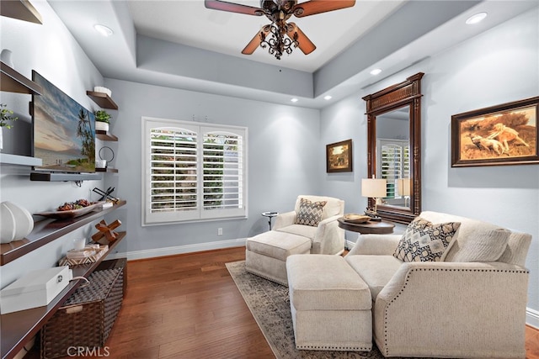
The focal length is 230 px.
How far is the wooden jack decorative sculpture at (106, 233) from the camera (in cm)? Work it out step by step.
Endpoints: (91, 236), (118, 236)
Real span ≈ 27.5 cm
Span in the image = 118 - 91 = 27 px
Distance from the camera = focal length × real span / span in the image = 230 × 27.5 / 27 = 234.3 cm
